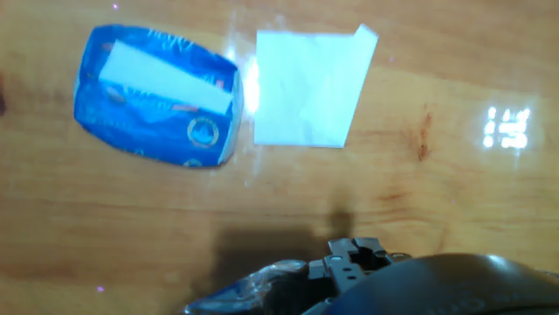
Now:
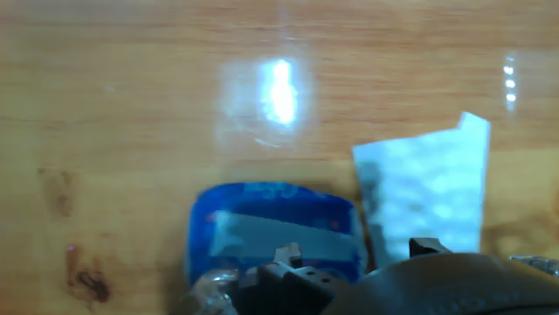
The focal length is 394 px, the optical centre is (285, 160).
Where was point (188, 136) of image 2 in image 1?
out of view
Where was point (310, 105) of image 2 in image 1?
out of view
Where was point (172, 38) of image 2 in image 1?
out of view
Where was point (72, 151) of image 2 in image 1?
out of view
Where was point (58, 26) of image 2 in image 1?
out of view
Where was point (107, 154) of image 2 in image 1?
out of view
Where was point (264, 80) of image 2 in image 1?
out of view
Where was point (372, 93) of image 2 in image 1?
out of view
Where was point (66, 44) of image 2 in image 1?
out of view
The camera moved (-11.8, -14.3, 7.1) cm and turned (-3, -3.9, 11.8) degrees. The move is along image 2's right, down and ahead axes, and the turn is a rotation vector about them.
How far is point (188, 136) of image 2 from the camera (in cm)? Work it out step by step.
Match in image 1: out of view, so can't triangulate
Estimated depth ≈ 33.1 cm
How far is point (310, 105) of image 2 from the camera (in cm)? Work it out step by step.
Match in image 1: out of view, so can't triangulate
Estimated depth ≈ 33.4 cm
